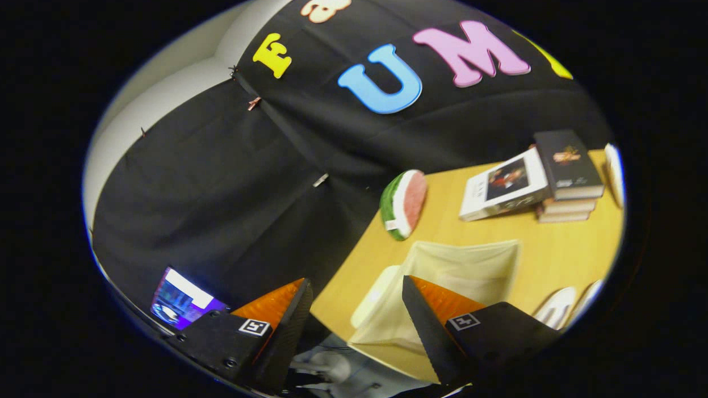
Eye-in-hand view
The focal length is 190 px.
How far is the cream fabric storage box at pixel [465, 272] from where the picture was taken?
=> about 30.5 centimeters
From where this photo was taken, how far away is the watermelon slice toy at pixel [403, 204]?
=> about 58.1 centimeters
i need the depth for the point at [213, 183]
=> about 79.5 centimeters
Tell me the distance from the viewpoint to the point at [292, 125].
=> about 100.0 centimeters
